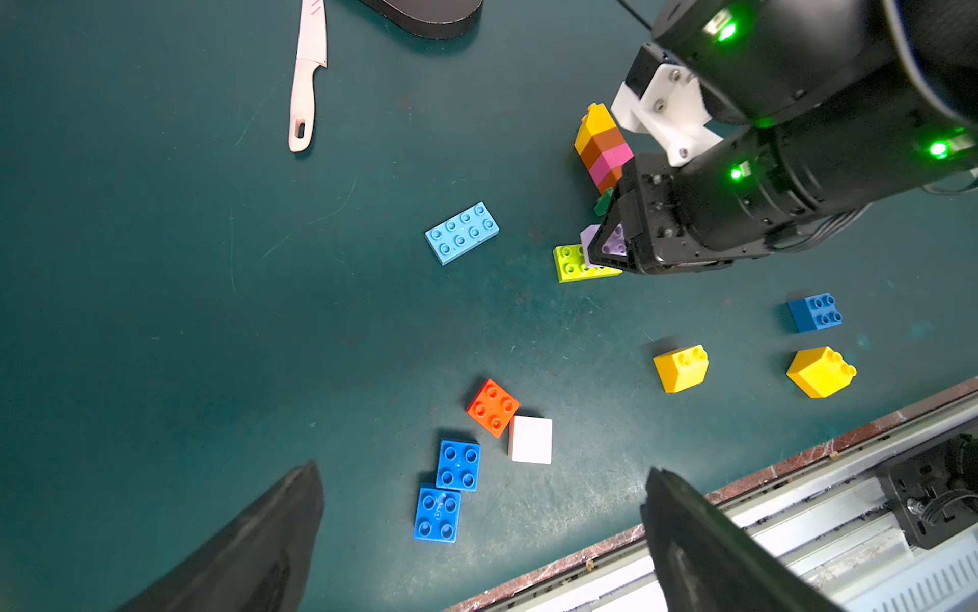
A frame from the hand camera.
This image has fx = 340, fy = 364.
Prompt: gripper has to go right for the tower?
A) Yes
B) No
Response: A) Yes

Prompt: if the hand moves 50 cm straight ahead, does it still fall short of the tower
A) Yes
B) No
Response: B) No

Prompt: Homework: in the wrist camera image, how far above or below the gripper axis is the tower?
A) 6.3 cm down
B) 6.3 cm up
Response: B) 6.3 cm up

